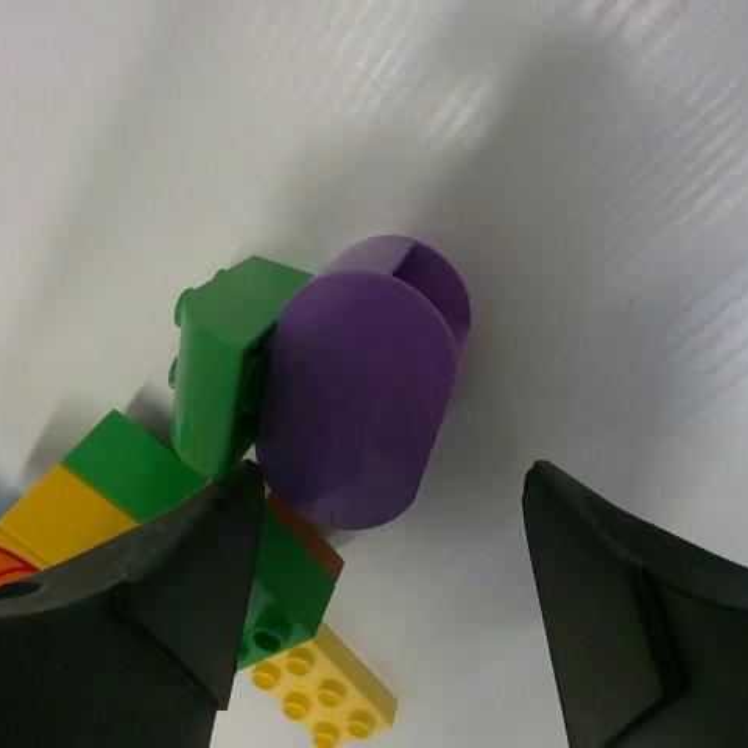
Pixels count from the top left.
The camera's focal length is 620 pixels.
Q1. If the aim is to nudge the green brick at 120,460 so it ends up nearer the yellow brick at 328,692, should the gripper contact the green brick at 120,460 on its right or left side from the camera's perspective?
A1. left

Q2. If a plate must go to the right of both the yellow brick at 328,692 and the green brick at 120,460 in the image, which one must it go beside, the yellow brick at 328,692 or the green brick at 120,460?
A2. the yellow brick

